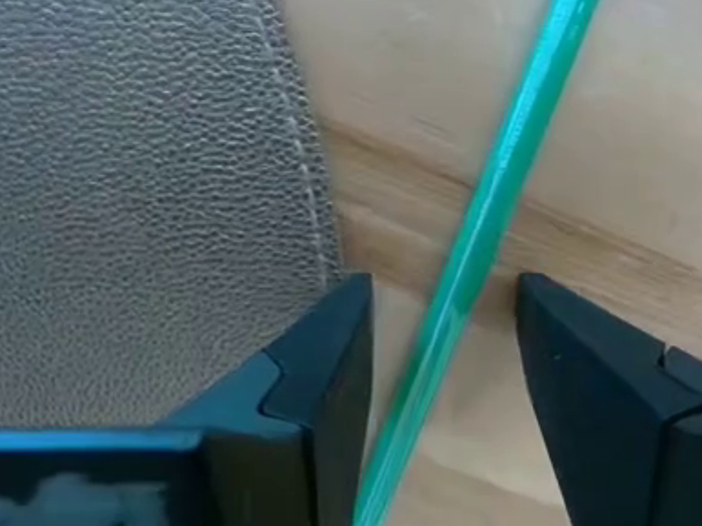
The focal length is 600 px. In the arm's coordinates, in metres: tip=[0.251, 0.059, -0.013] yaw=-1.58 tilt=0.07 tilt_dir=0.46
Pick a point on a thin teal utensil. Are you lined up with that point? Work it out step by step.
Thin teal utensil: pixel (524, 153)
Going straight down, the gripper lands at: (460, 305)
Error right in the picture ≈ 0.010 m
Error up in the picture ≈ 0.028 m
Picture right, in the arm's axes = (cos(yaw), sin(yaw)) = (cos(-1.58), sin(-1.58)) = (-0.009, -1.000)
Picture up, in the arm's axes = (-sin(yaw), cos(yaw)) = (1.000, -0.009)
Move = error right * picture right + error up * picture up = 0.010 * (-0.009, -1.000) + 0.028 * (1.000, -0.009) = (0.028, -0.010) m
Goal = tip + move = (0.251, 0.059) + (0.028, -0.010) = (0.279, 0.049) m
Length of the move = sqrt(0.028^2 + (-0.010)^2) = 0.030 m
Lined up (within 0.02 m)? 0.030 >= 0.02, so no
